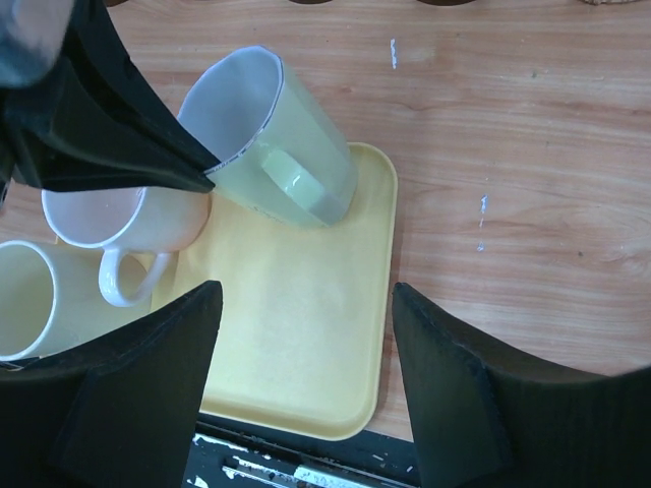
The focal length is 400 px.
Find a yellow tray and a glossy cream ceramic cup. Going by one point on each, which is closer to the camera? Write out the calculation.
Yellow tray: at (295, 366), depth: about 30.5 cm
Glossy cream ceramic cup: at (288, 168), depth: about 19.6 cm
Depths: 19.6 < 30.5
Closer: glossy cream ceramic cup
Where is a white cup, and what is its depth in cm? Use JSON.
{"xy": [157, 221], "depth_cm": 28.7}
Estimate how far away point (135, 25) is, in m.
0.389
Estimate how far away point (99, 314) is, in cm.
30.8
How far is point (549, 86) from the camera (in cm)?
28.8
